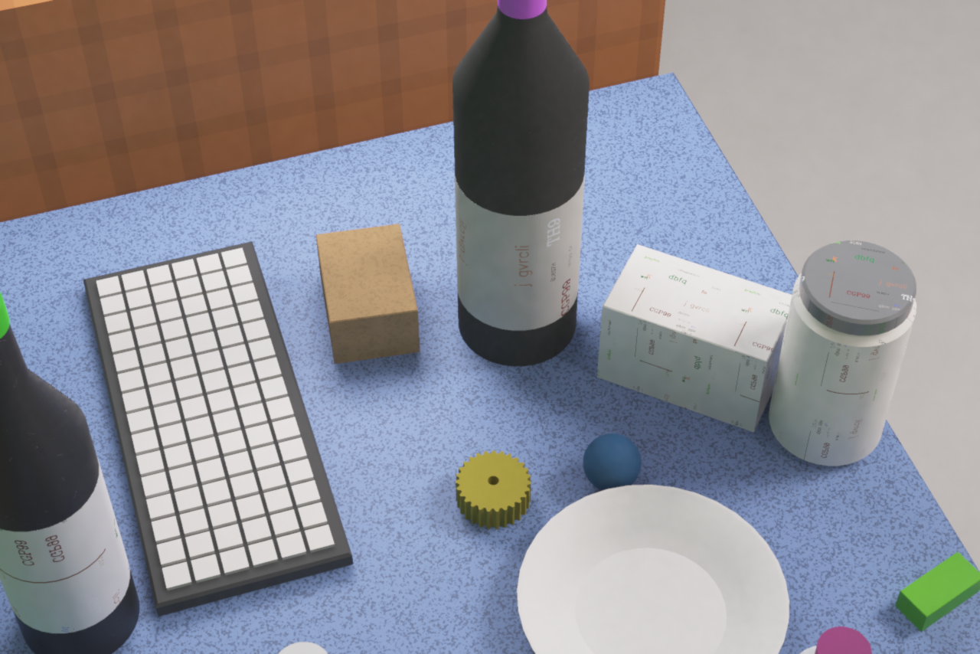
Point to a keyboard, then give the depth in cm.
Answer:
[213,430], 117.8 cm

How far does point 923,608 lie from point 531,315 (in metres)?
0.33

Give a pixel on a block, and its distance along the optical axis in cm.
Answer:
[939, 591], 108.6 cm

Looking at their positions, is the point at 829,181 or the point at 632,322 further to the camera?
the point at 829,181

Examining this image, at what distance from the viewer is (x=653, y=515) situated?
1131mm

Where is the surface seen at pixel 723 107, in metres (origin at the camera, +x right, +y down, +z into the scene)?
(0.359, -0.336, 2.601)

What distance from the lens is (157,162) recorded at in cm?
140.6

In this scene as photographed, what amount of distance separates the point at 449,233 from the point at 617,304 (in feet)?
0.67

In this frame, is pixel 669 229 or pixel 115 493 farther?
pixel 669 229

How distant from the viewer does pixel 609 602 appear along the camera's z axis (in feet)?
3.60

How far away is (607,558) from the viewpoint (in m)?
1.12

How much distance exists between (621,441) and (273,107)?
455mm

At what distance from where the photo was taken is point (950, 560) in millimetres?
1101

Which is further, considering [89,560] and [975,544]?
[975,544]

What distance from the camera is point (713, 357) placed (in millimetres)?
1155

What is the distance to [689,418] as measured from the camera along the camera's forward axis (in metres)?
1.20

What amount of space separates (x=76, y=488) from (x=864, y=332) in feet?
1.60

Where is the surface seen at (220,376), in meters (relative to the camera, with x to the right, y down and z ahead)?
(-0.192, 0.035, 1.206)

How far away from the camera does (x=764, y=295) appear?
3.850ft
